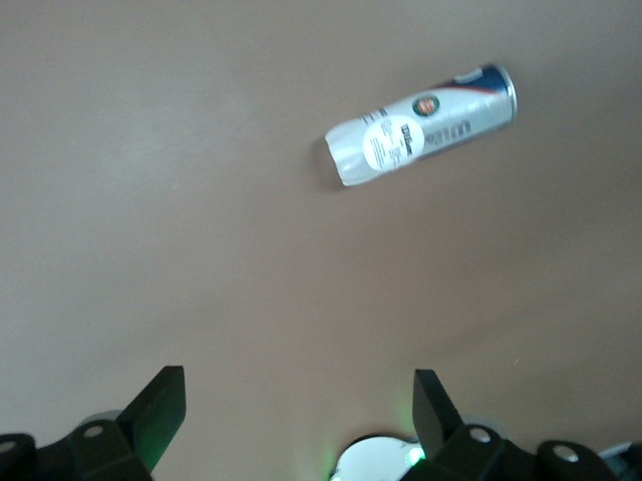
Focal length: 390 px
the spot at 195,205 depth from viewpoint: 53.2 cm.
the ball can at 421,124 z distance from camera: 43.1 cm.
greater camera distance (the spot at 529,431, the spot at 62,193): The spot at 529,431.
